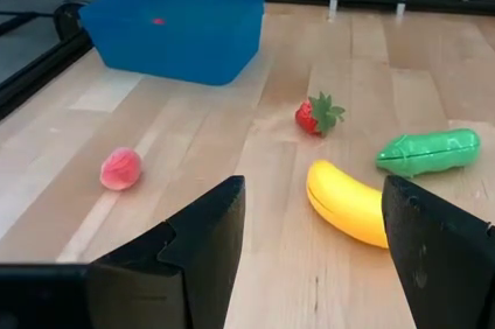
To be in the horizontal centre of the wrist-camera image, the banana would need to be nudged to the left.
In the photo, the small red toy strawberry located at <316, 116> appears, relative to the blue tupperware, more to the right.
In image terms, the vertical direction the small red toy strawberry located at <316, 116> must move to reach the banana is down.
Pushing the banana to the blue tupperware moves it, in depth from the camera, farther
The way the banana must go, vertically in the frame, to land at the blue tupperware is up.
